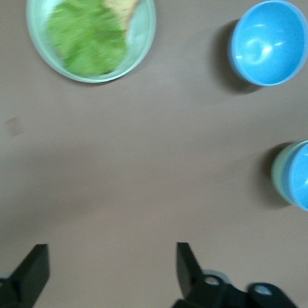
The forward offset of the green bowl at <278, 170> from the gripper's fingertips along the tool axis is 0.308 metres.
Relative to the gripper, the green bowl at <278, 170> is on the right.
